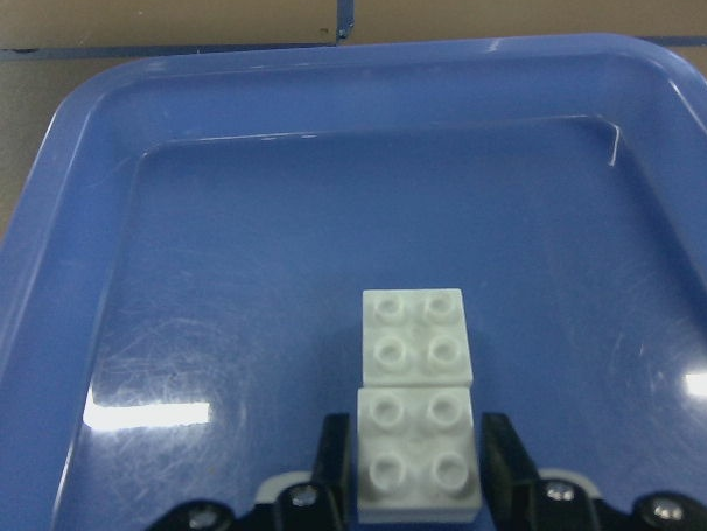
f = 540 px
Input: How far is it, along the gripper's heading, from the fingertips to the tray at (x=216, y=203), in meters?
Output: It's 0.070 m.
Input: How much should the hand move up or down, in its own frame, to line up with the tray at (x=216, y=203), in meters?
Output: Go 0.072 m up.
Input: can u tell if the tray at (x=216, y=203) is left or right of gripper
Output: Should be left.
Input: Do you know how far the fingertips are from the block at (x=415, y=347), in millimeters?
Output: 30 mm, roughly.
